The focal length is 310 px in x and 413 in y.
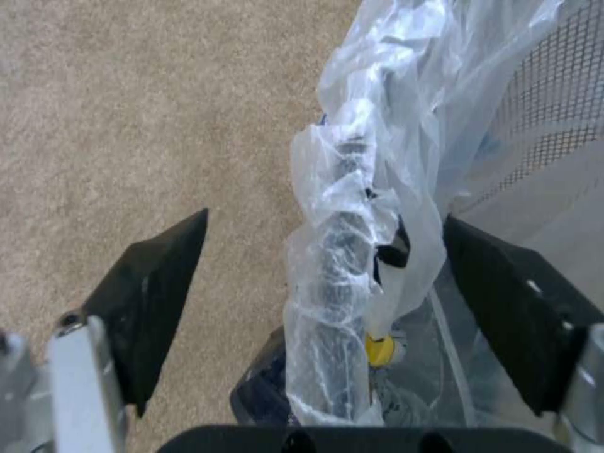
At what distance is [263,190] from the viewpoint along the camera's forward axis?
34.5cm

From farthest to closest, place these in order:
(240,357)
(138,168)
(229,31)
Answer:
(229,31) → (138,168) → (240,357)

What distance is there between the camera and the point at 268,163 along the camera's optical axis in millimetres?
351

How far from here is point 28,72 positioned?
13.76 inches

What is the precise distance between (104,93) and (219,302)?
0.23 metres

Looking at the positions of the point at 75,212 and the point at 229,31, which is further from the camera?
the point at 229,31

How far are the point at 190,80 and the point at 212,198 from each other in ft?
0.37

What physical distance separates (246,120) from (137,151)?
0.412 ft

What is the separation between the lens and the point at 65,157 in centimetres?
34.0

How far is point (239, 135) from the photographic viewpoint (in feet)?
1.17

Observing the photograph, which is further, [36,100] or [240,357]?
[36,100]

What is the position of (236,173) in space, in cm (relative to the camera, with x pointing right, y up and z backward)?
(-7.5, 4.7, -34.7)

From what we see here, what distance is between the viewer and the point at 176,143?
349 millimetres

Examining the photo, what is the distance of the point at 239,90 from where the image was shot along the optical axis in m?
0.36

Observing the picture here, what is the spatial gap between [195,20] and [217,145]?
0.417ft

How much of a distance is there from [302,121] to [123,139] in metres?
0.20

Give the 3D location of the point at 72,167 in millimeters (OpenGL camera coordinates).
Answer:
(-257, 51, -339)

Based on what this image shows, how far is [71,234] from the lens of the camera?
0.33 meters

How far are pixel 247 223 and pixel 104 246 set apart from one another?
15.4 centimetres

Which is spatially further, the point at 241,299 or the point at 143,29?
the point at 143,29

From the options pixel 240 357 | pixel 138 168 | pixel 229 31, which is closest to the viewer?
pixel 240 357

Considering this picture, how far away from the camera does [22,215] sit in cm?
32.7

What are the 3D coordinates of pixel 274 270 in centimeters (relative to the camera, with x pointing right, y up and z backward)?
(-3.0, -3.3, -32.8)
